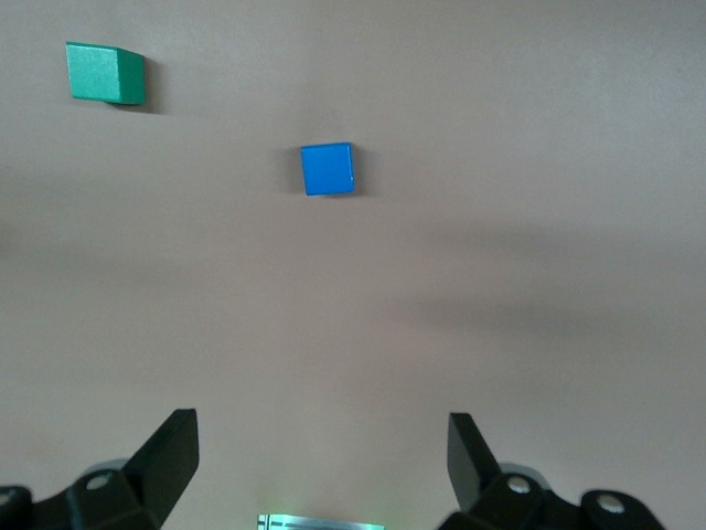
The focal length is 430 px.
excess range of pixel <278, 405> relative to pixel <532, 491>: 18.8 inches.
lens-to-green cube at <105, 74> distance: 15.9 inches.
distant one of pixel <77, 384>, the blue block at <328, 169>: Pixel <77, 384>.
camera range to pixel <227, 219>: 19.6 inches.
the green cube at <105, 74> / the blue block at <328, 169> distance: 9.0 inches.
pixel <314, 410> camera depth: 22.8 inches.
